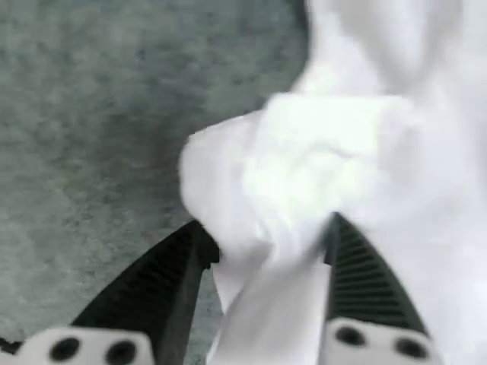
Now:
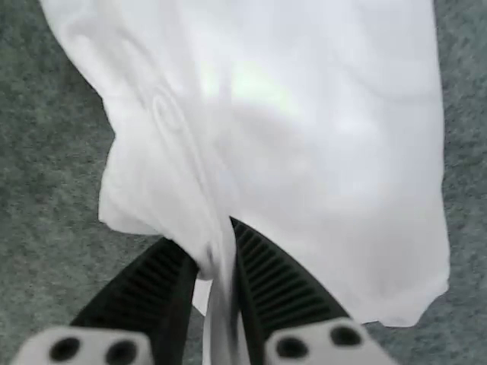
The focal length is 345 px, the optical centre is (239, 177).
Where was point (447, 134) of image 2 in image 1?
out of view
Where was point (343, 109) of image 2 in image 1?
out of view
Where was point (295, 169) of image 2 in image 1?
out of view
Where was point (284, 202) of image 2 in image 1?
out of view
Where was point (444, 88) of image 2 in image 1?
out of view
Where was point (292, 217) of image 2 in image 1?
out of view
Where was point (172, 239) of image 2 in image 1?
on the gripper
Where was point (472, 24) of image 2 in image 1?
out of view
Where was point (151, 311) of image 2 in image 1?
on the gripper
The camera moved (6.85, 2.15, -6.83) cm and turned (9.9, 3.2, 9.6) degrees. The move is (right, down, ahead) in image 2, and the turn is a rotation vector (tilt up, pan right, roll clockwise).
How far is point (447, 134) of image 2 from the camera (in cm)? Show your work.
Match in image 1: out of view, so can't triangulate
Estimated depth ≈ 16.1 cm
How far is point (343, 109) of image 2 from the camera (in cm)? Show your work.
Match in image 1: out of view, so can't triangulate
Estimated depth ≈ 15.1 cm
